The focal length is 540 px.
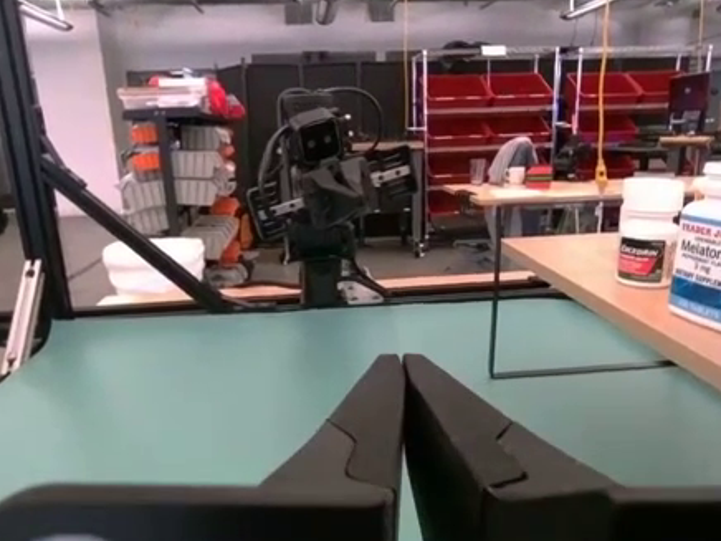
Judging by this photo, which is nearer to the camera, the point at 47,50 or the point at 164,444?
the point at 164,444

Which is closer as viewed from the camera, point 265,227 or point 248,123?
point 265,227

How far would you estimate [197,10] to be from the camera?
4652 millimetres

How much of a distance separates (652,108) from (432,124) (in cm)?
171.0

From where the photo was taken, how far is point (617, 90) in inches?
171.43

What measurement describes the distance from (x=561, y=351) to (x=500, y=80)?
13.900ft

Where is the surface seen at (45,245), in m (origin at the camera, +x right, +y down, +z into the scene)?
(-0.400, -0.031, 0.667)

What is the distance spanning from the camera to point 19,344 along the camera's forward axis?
2.014ft

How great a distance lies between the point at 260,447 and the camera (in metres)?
0.440

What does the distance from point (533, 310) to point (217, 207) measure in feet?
9.126

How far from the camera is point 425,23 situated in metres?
4.718

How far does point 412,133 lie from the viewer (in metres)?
4.259

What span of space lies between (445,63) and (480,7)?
791mm

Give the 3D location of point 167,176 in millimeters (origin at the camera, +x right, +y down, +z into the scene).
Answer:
(-923, -450, 2546)

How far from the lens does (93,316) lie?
2.443 feet

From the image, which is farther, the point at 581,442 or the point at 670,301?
the point at 581,442

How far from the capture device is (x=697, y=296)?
284mm

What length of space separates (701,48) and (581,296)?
5.472m

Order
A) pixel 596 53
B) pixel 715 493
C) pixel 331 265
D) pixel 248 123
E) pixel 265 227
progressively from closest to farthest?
pixel 715 493 < pixel 265 227 < pixel 331 265 < pixel 248 123 < pixel 596 53

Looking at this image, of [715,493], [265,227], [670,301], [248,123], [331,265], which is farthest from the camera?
[248,123]

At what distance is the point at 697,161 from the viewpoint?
11.430 ft

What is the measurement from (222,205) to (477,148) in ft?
6.719

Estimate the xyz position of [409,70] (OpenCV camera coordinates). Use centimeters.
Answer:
(38.2, -157.3, 425.5)
